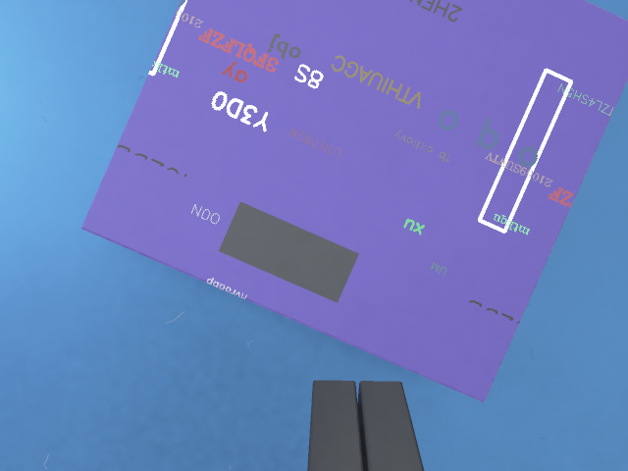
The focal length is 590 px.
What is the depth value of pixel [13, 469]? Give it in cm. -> Around 22.5 cm.
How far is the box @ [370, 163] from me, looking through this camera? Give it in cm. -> Around 19.7 cm.
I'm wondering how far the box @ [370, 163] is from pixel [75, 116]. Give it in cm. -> Around 11.5 cm.
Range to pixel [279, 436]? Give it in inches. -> Around 9.2 in.
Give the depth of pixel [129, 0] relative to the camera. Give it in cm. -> Around 22.3 cm.
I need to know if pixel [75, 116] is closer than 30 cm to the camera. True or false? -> True.
